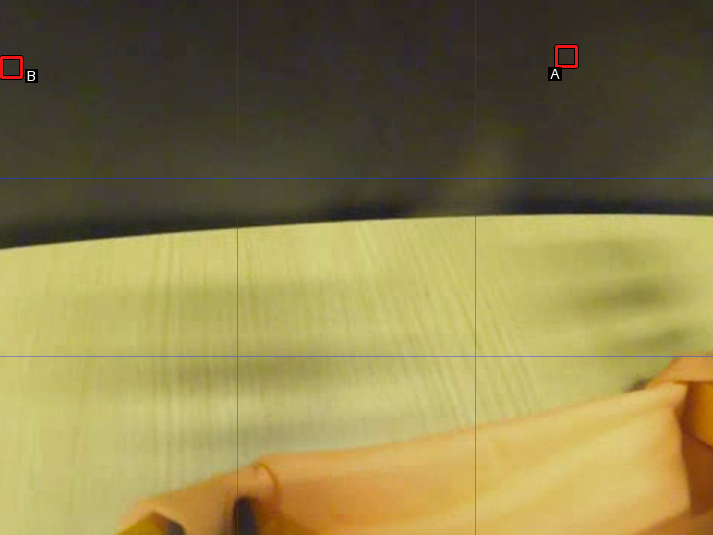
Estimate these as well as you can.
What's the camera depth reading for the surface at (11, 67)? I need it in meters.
0.122 meters
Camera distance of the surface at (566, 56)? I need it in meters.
0.175 meters
